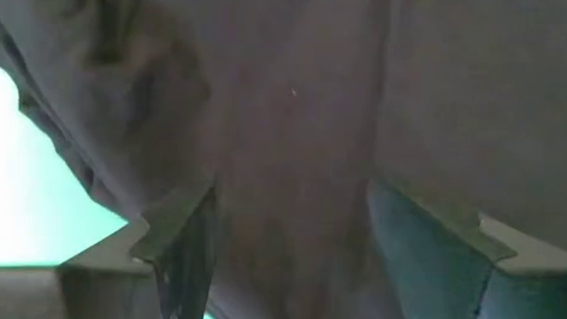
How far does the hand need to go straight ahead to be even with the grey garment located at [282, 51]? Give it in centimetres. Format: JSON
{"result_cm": 4.7}
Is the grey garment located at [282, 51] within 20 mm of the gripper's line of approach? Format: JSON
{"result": false}
